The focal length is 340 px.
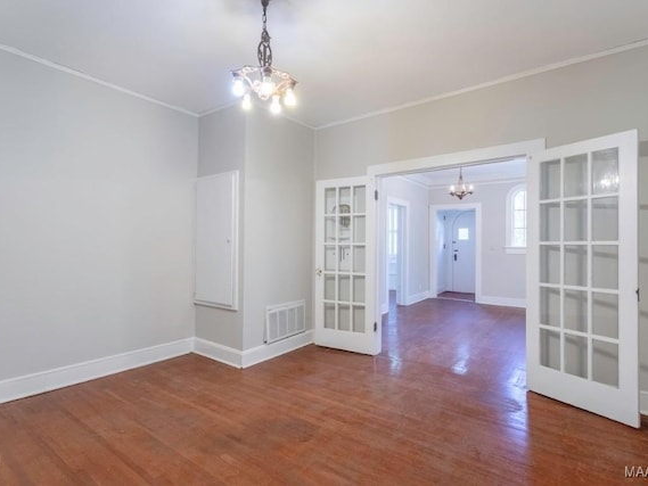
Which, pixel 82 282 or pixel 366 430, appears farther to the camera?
pixel 82 282

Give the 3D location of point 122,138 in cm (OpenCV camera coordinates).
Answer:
(-202, -105, 346)

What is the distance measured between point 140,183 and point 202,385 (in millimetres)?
2137

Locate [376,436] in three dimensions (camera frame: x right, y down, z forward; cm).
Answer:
(35, 128, 222)

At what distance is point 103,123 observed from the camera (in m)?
3.32

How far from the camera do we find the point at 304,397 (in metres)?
2.81

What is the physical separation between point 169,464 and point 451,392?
2197mm

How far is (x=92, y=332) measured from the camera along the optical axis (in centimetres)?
325

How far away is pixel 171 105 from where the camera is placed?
382cm

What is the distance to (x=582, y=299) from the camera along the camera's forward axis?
2.61m

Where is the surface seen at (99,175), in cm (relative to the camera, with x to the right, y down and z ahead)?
(-214, -64, 329)

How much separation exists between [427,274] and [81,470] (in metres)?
6.98

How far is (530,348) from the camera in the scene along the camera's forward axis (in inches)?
113

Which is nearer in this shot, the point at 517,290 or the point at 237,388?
the point at 237,388

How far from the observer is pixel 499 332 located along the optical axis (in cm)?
478

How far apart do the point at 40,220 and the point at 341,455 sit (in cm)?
305

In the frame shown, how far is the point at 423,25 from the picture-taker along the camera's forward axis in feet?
7.73

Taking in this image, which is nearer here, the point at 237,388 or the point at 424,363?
the point at 237,388

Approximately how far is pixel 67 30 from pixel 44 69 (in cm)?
68

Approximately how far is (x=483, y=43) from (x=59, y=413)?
4.25 meters

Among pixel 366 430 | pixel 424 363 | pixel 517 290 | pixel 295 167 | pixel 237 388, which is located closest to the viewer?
pixel 366 430

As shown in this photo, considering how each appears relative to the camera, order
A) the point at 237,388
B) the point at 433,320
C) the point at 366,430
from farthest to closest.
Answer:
the point at 433,320, the point at 237,388, the point at 366,430

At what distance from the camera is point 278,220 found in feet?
13.2
